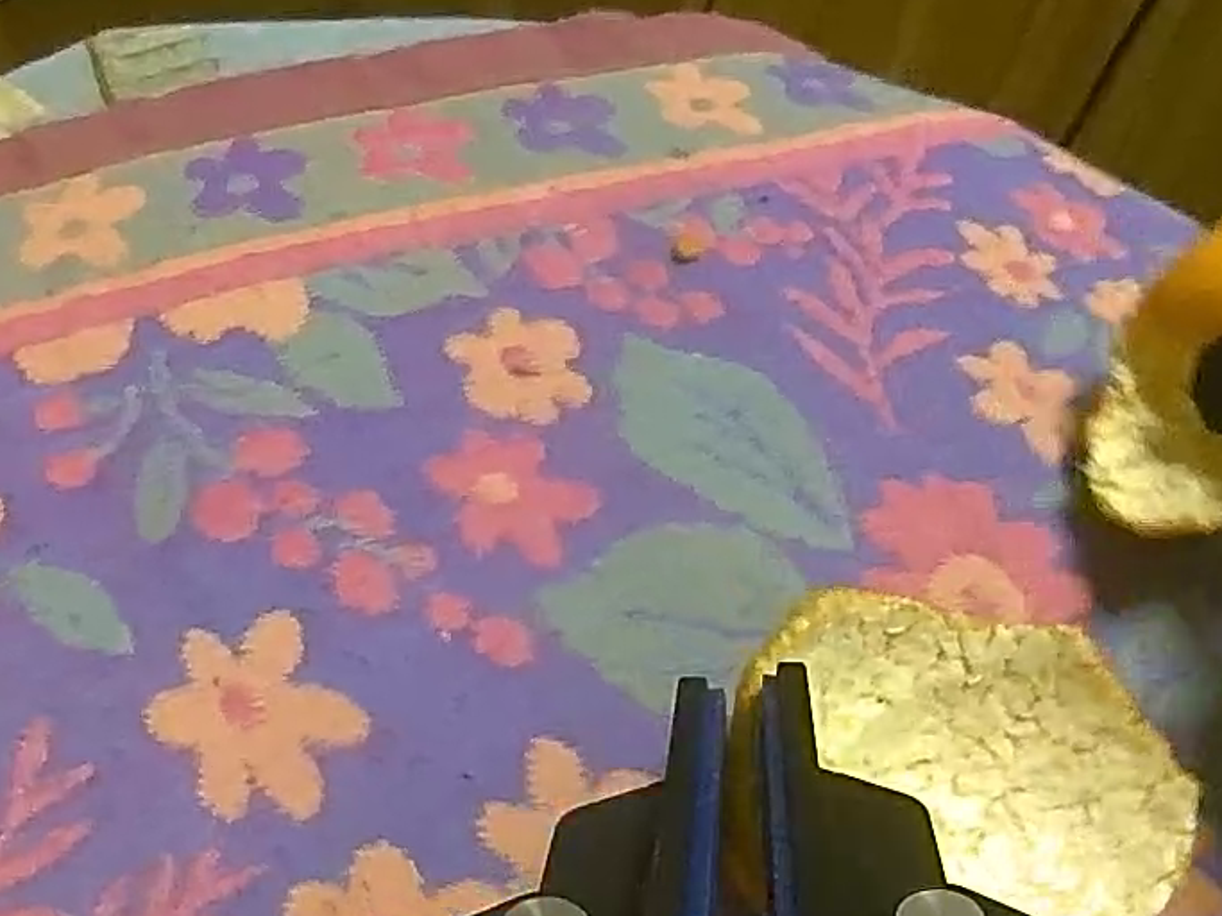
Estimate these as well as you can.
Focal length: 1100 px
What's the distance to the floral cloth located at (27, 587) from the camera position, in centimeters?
14.4 centimeters
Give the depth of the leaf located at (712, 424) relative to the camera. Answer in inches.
7.9 inches
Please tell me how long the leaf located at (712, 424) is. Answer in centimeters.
4.6 centimeters
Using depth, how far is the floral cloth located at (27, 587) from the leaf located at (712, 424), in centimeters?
12.2 centimeters
